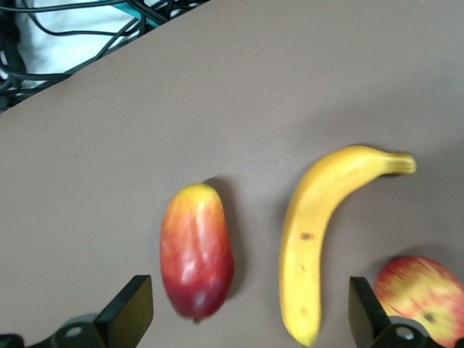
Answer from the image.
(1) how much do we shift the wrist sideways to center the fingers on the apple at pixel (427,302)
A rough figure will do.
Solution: Right by 12 centimeters.
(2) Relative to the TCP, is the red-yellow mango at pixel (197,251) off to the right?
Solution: No.
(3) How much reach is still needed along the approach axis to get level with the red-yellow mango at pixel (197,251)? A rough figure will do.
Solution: 11 centimeters.
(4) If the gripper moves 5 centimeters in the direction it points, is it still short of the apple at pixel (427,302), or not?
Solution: Yes.
